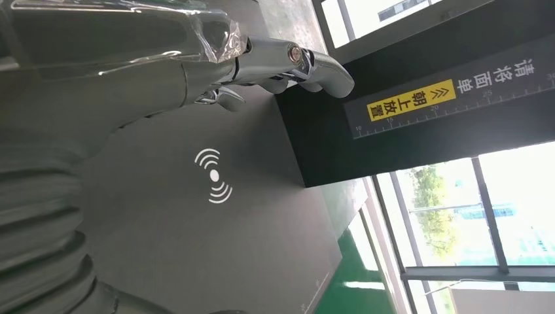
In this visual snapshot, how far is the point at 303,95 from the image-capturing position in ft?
1.271

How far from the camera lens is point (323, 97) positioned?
37.4 centimetres

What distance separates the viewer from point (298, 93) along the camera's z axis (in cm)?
39.0

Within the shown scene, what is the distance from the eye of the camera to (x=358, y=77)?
346 mm
